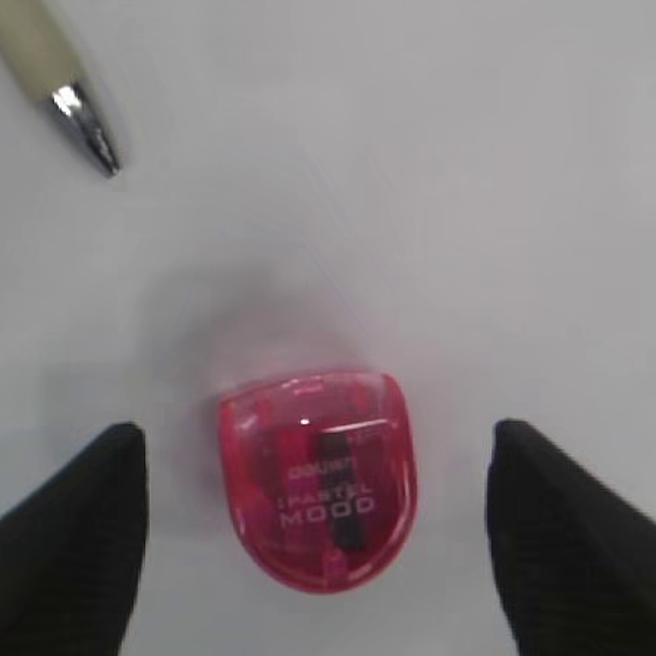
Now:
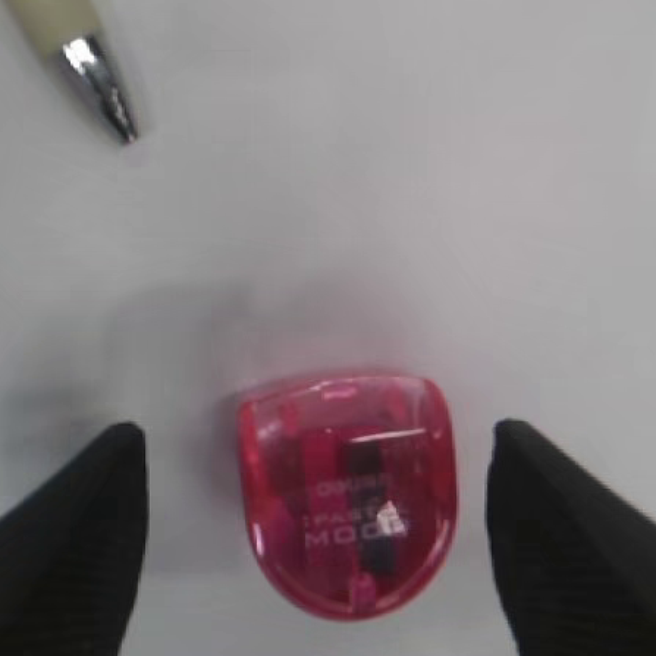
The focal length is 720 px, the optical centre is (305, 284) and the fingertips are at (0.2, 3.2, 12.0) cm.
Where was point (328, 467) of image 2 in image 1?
[299, 455]
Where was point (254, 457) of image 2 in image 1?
[233, 447]
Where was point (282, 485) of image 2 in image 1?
[259, 471]
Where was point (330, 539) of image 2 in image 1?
[304, 518]
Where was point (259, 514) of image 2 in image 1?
[239, 498]
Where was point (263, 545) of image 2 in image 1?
[244, 525]
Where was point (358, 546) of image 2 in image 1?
[329, 524]
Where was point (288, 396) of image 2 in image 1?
[261, 393]
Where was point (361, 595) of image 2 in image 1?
[334, 568]
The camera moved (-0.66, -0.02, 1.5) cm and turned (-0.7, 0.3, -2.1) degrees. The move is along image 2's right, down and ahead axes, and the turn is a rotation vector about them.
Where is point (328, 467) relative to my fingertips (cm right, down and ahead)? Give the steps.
In image 1: (299, 455)
Lens distortion: small
With the camera's turn undone = (299, 455) rotated by (0.7, -0.3, 2.1) degrees = (289, 445)
Disparity in x = 289 - 328 = -39 px
Pixels from centre = 289 - 305 = -16 px
Depth = (focal length × move right - pixels from centre × move ahead) / disparity = (720 × (-0.66) - (-16) × 1.5) / (-39) = (-475.2 - (-24)) / (-39) = -451.2 / (-39) = 11.6 cm
Right of the camera = (x - centre x) × depth / focal length = (328 - 305) × 11.6 / 720 = 0.4 cm
Down from the camera = (y - centre y) × depth / focal length = (467 - 284) × 11.6 / 720 = 2.9 cm
From the fingertips = (right, down, depth) - fingertips = (0.4, 2.9, 11.6) - (0.2, 3.2, 12.0) = (0.2, -0.3, -0.4) cm
Between the fingers? yes
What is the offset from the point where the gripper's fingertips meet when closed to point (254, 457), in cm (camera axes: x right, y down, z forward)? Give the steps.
In image 1: (233, 447)
Lens distortion: small
With the camera's turn undone = (233, 447) rotated by (0.7, -0.3, 2.1) degrees = (224, 435)
Disparity in x = 224 - 254 = -30 px
Pixels from centre = 224 - 305 = -81 px
Depth = (focal length × move right - pixels from centre × move ahead) / disparity = (720 × (-0.66) - (-81) × 1.5) / (-30) = (-475.2 - (-121.5)) / (-30) = -353.7 / (-30) = 11.8 cm
Right of the camera = (x - centre x) × depth / focal length = (254 - 305) × 11.8 / 720 = -0.8 cm
Down from the camera = (y - centre y) × depth / focal length = (457 - 284) × 11.8 / 720 = 2.8 cm
From the fingertips = (right, down, depth) - fingertips = (-0.8, 2.8, 11.8) - (0.2, 3.2, 12.0) = (-1.0, -0.4, -0.2) cm
Between the fingers? yes
